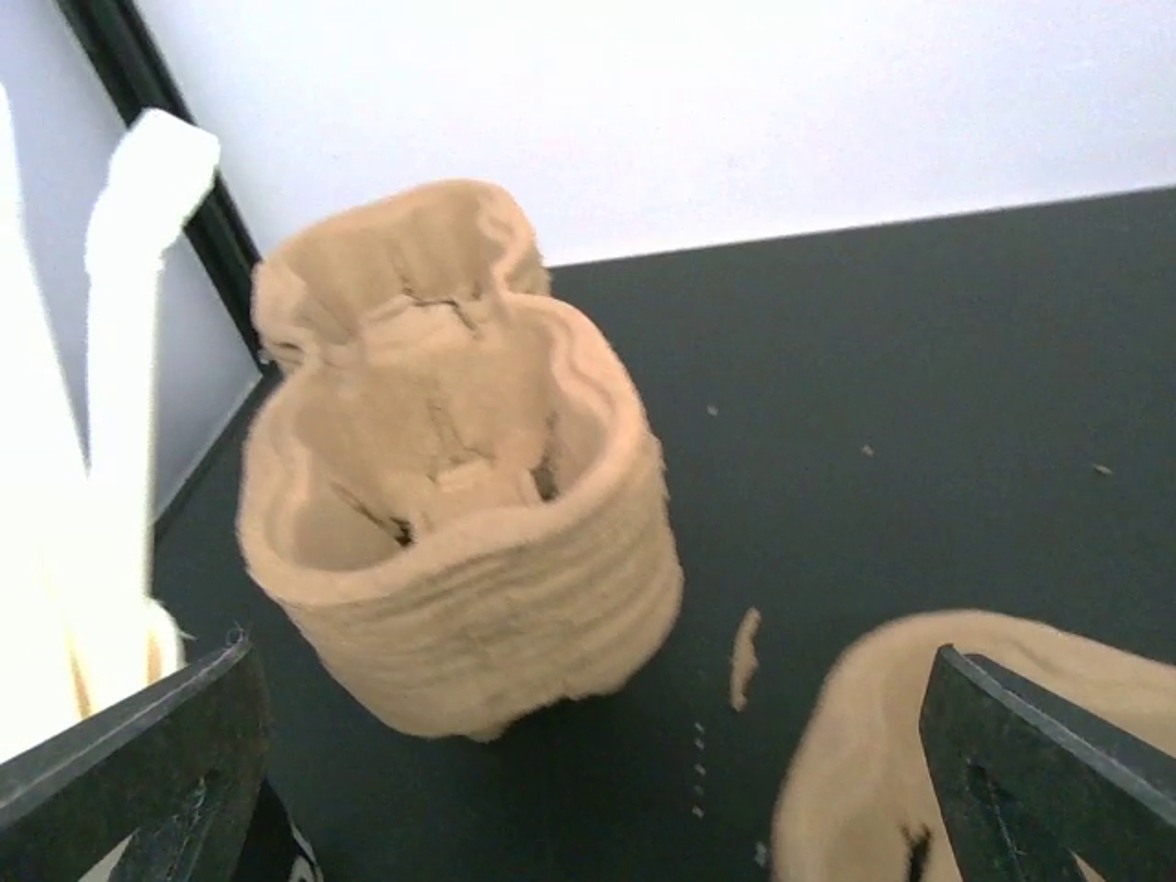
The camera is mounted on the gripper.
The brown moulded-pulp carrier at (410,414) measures 10.4 centimeters across.
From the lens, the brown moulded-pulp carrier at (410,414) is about 23.0 centimeters away.
